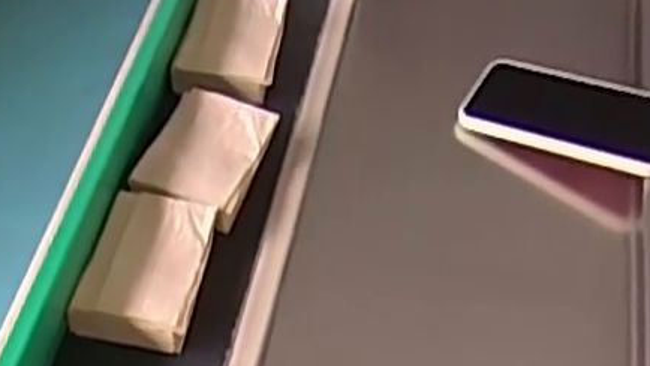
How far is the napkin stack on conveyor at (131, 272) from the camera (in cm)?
65.6
